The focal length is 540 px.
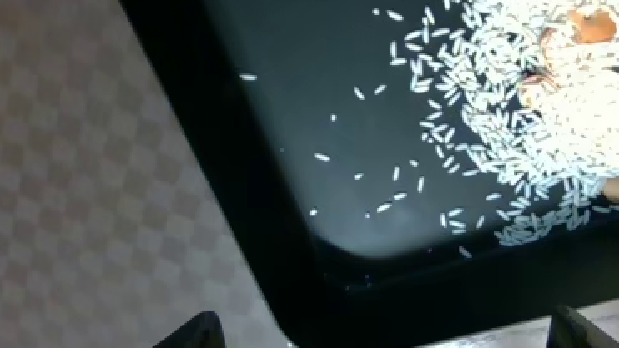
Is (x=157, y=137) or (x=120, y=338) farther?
(x=120, y=338)

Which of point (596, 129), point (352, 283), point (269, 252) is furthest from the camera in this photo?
point (352, 283)

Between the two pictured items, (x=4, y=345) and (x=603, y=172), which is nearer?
(x=603, y=172)

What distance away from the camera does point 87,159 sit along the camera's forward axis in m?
0.262

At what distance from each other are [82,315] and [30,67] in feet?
0.412

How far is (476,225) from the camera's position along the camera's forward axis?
219mm

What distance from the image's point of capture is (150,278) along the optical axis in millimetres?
273

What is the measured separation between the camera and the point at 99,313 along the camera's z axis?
0.289 meters

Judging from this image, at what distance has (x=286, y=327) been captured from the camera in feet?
0.699

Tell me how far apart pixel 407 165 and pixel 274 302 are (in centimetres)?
7.5

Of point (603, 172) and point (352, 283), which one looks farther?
point (352, 283)

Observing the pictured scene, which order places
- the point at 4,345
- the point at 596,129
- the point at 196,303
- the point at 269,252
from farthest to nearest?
the point at 4,345
the point at 196,303
the point at 269,252
the point at 596,129

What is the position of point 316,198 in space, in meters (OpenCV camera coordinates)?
(0.004, 0.011, 0.236)

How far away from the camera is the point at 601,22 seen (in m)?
0.178

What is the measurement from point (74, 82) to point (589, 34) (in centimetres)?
21.4

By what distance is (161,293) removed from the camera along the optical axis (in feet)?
0.901

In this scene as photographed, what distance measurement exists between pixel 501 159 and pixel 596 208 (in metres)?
0.043

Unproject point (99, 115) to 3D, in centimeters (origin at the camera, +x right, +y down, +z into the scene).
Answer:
(-9.2, -2.6, 25.2)

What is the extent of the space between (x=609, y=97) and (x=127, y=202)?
21.2cm

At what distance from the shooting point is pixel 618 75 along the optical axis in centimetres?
18.0

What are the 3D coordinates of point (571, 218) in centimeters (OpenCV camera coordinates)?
(10.5, 1.8, 20.7)

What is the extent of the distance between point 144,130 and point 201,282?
7.6cm

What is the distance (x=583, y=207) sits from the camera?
204 millimetres
